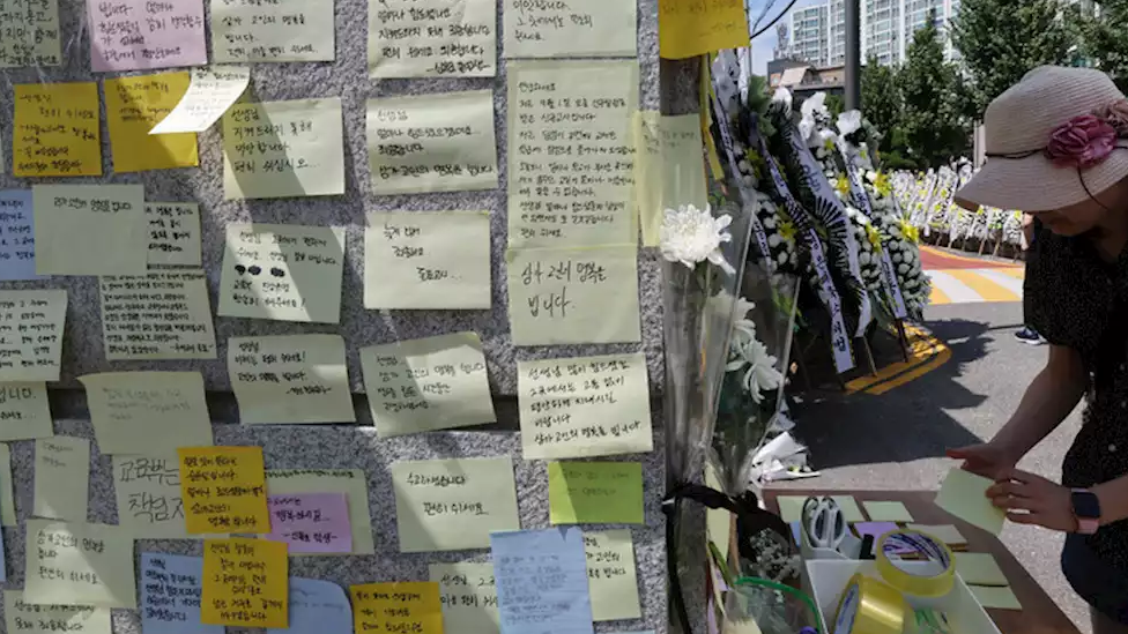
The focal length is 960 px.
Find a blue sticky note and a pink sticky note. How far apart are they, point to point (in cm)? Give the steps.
Blue sticky note: at (542, 588), depth ≈ 83.7 cm
Pink sticky note: at (146, 21), depth ≈ 83.2 cm
Offset in the image plane ≈ 59.9 cm
Depth offset = 83.7 - 83.2 = 0.5 cm
Total distance = sqrt(offset in the image plane^2 + depth offset^2) = sqrt(59.9^2 + 0.5^2) = 59.9 cm
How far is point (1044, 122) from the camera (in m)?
1.07
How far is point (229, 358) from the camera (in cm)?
85.6
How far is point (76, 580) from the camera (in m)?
0.90
